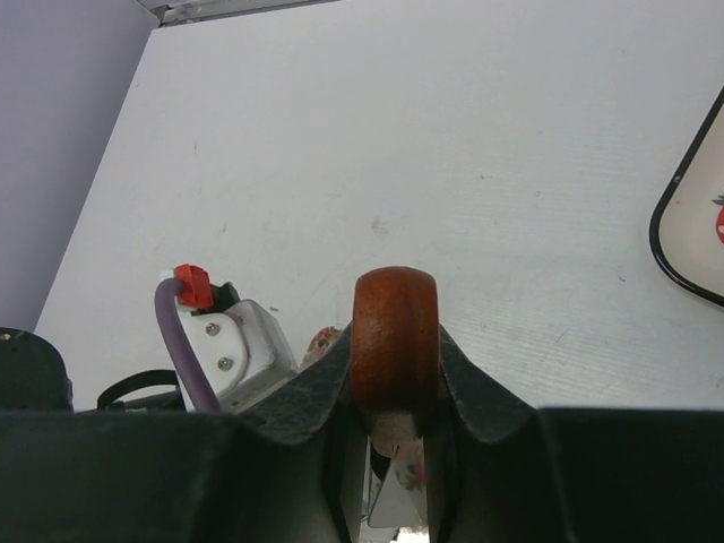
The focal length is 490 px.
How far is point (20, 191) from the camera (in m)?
0.648
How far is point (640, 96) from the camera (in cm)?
37.0
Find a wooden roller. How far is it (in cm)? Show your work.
Pixel: (394, 333)
Opposite edges: (351, 362), (439, 362)
Span in pixels = 439 - 351 = 88 px
Actual span: about 1.6 cm
Depth = focal length * actual span / span in pixels = 490 * 1.6 / 88 = 8.9 cm
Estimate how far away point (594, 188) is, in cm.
36.7
